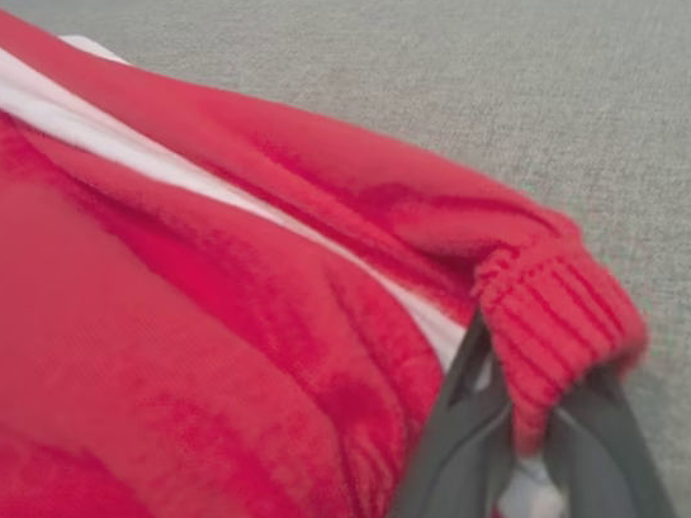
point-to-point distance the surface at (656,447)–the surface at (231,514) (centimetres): 6.3
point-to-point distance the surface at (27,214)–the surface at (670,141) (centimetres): 14.7
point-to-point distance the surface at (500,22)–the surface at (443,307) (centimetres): 12.7
